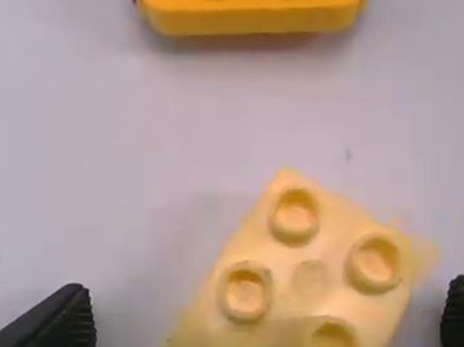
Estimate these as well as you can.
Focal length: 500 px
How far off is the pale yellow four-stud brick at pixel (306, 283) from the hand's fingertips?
0.5 in.
